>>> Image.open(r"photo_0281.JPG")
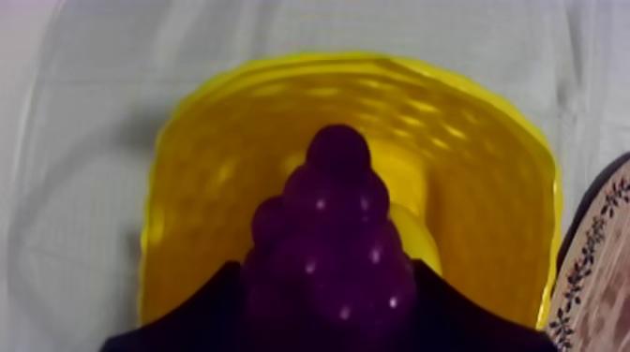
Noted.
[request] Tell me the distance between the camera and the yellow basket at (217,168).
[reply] 205 mm
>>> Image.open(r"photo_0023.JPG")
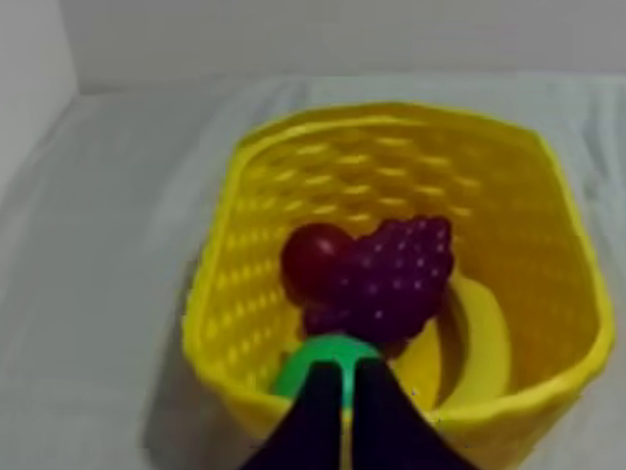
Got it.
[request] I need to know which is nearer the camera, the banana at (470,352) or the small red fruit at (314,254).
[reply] The banana
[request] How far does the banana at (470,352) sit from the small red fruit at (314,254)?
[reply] 120 mm
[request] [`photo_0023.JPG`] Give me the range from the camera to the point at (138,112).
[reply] 685 mm
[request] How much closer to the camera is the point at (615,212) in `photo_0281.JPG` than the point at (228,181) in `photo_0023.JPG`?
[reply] 140 mm
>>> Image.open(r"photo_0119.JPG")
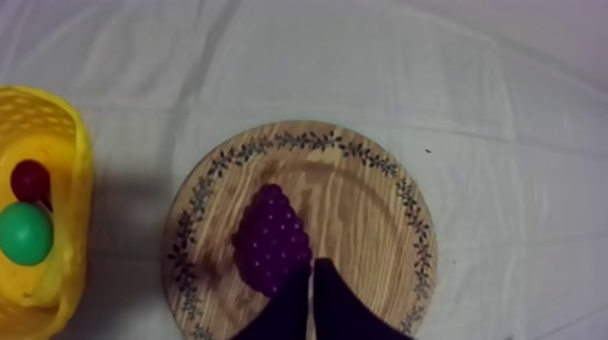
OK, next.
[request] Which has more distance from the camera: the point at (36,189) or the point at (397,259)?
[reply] The point at (397,259)
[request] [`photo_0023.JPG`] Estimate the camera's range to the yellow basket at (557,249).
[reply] 328 mm
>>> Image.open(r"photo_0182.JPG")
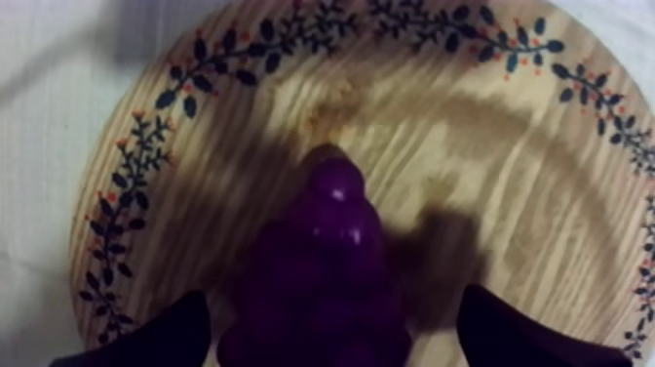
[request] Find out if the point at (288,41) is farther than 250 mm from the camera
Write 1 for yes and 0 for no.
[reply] 0
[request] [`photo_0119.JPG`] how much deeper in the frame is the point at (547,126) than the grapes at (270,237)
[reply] 189 mm
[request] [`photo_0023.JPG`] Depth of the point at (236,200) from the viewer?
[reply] 370 mm
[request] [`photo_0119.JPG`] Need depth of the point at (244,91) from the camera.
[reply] 422 mm
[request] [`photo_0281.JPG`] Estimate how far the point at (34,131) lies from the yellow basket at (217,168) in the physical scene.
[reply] 269 mm
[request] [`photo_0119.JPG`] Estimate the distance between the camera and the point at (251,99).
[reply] 422 mm
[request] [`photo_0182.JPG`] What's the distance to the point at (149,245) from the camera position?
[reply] 146 mm
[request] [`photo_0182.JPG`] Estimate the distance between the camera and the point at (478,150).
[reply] 142 mm
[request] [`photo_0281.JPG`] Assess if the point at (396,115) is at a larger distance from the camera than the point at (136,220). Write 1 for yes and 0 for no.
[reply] 0
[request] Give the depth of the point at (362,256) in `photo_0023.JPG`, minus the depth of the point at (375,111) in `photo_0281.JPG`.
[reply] 168 mm
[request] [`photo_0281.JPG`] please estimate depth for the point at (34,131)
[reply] 302 mm
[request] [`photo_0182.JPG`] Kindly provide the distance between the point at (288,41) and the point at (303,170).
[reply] 48 mm
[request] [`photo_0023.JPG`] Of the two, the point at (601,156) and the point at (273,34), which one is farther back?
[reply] The point at (273,34)
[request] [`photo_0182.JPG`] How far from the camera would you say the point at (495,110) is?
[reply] 137 mm
